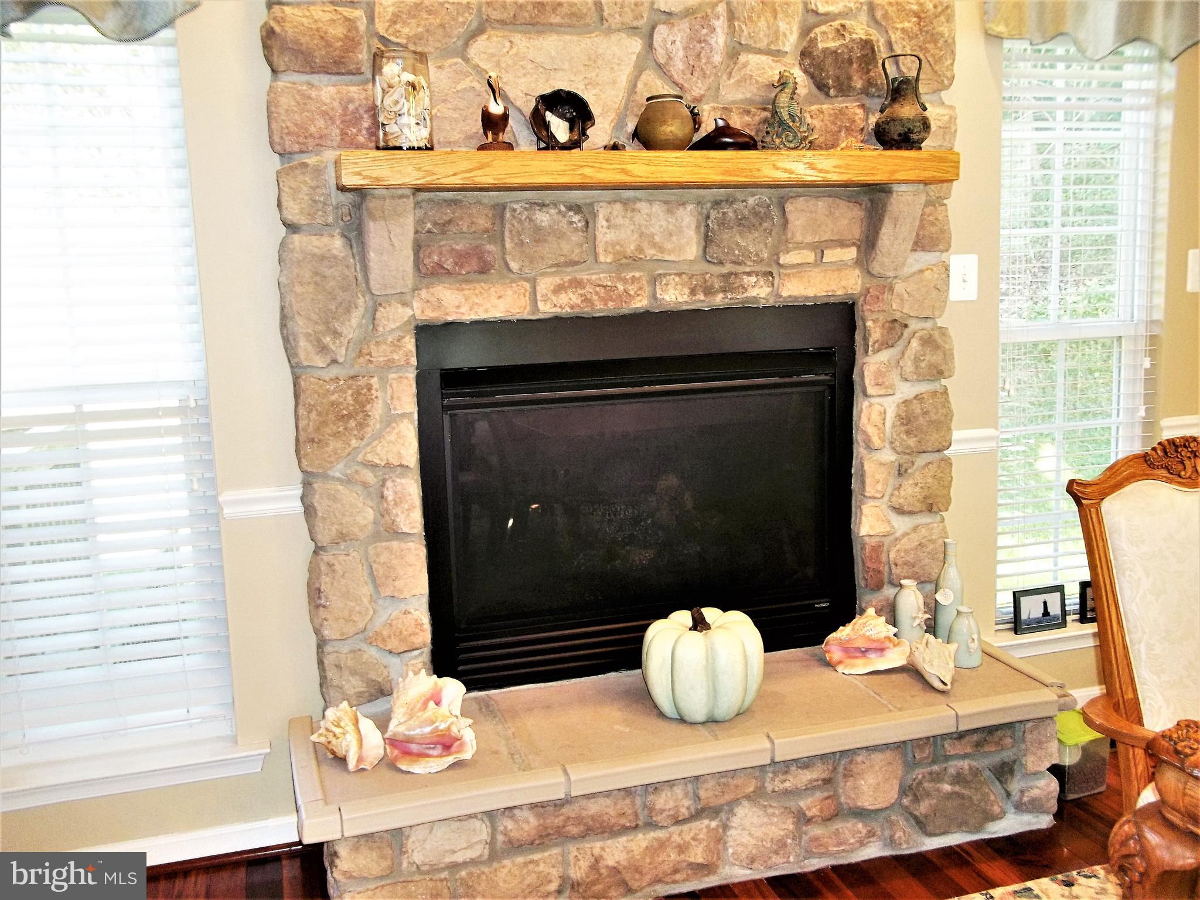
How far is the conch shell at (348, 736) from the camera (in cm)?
224.1
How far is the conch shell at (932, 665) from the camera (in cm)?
266.7
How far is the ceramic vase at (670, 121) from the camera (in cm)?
253.0
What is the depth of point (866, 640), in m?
2.705
